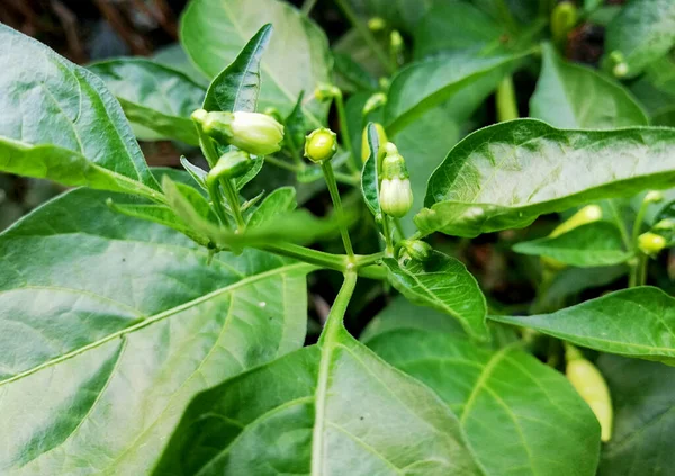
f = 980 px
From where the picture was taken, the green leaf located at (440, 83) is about 22 cm away.
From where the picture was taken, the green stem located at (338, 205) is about 17 cm away.
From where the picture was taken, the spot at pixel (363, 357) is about 18 cm away.
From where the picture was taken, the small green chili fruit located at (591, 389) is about 21 cm away.
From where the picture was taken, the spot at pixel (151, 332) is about 19 cm away.
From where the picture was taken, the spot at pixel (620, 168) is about 16 cm away.
